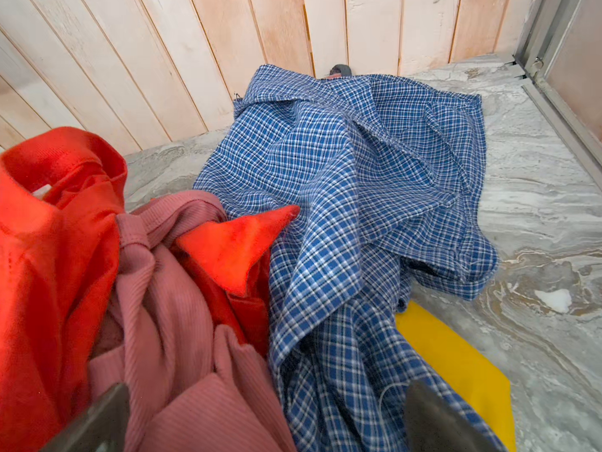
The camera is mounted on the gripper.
Q1. How far is the cloth near x=362, y=148 from where the picture was taken?
A1. 236 millimeters

Q2. How far is the yellow garment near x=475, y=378 from where the picture was taken?
A2. 171 millimeters

Q3. Tell me whether the cloth near x=362, y=148 is left or right of the end effector.
A3. right

Q4. how far left-right is the yellow garment relative to the hand
A4. right 129 millimeters

Q5. Need the vertical delta between the gripper's pointing axis and the cloth near x=362, y=148 in gripper coordinates.
A5. up 42 millimeters

